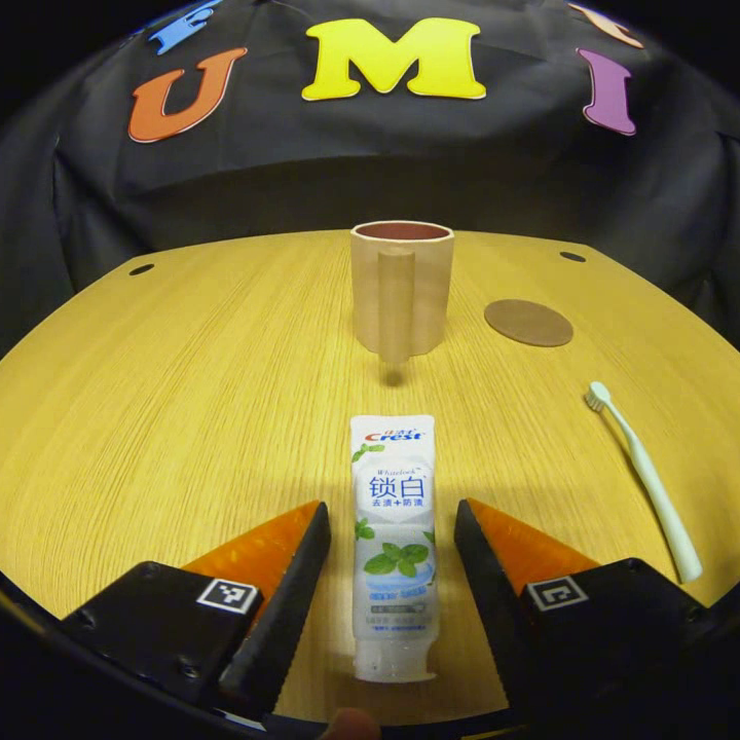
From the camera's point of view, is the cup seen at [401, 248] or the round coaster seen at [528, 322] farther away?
The round coaster is the more distant one.

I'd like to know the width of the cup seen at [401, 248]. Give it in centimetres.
It's about 6.7 centimetres across.

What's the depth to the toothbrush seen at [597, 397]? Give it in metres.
Roughly 0.197 metres.

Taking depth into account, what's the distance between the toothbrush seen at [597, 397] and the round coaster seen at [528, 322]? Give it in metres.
approx 0.121 metres

